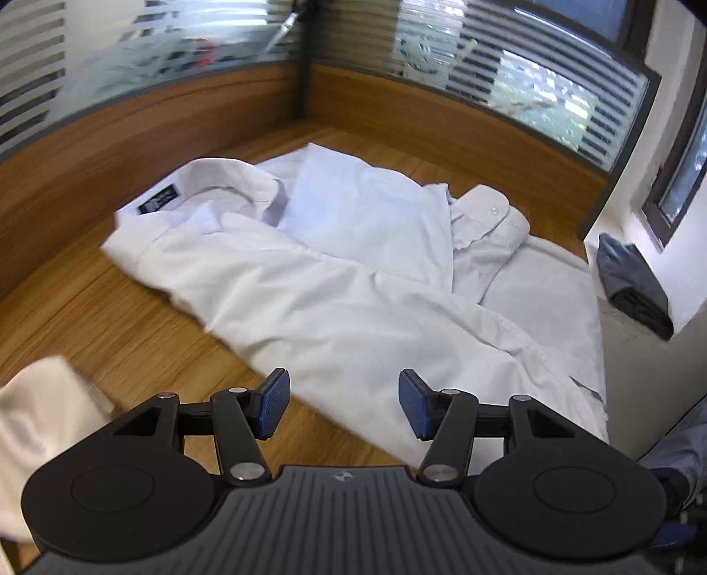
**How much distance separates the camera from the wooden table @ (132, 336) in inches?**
Around 8.4 in.

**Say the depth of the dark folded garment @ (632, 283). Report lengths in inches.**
Around 21.4 in.

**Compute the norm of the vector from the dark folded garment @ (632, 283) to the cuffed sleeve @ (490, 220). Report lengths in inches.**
Around 19.8 in.

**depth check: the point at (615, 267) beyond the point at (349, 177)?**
Yes.

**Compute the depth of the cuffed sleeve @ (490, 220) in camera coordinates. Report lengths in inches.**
Around 14.3 in.

